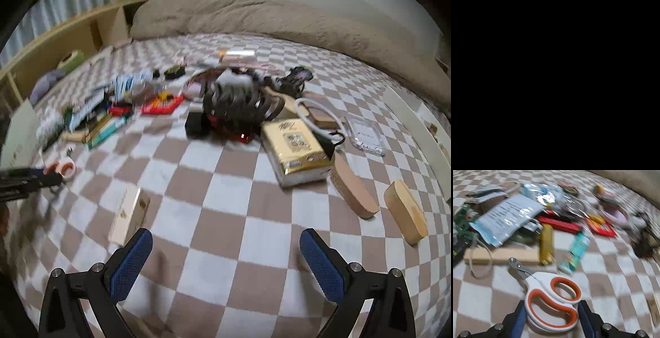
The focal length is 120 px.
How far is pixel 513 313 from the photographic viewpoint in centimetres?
8.5

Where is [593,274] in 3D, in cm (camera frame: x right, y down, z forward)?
(5.3, 2.8, 16.5)

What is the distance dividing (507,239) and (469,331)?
4.96 inches

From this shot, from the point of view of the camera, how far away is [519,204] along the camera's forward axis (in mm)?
174

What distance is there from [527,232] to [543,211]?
62mm

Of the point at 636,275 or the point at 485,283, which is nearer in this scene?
the point at 485,283

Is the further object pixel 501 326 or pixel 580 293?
pixel 580 293

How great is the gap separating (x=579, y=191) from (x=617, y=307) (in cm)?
32.6

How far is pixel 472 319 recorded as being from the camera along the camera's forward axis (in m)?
0.087

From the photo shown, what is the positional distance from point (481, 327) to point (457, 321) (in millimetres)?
29

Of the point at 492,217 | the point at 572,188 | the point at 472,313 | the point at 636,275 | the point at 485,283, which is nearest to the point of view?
the point at 472,313

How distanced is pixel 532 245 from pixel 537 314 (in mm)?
96

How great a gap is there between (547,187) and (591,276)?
0.681 ft

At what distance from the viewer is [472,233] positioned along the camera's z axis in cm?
13.6

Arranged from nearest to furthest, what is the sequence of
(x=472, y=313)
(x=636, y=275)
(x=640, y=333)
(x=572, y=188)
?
(x=640, y=333) < (x=472, y=313) < (x=636, y=275) < (x=572, y=188)

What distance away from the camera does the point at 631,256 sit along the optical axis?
216mm

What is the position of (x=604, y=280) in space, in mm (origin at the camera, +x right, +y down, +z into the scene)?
(69, 37, 163)

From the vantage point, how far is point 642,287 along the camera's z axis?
175mm

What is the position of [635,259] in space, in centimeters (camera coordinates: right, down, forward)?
(16.5, 0.5, 21.6)

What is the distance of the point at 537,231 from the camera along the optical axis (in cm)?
16.1

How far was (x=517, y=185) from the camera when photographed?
0.786ft

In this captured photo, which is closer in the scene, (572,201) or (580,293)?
(580,293)

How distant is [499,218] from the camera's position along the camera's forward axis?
154 mm
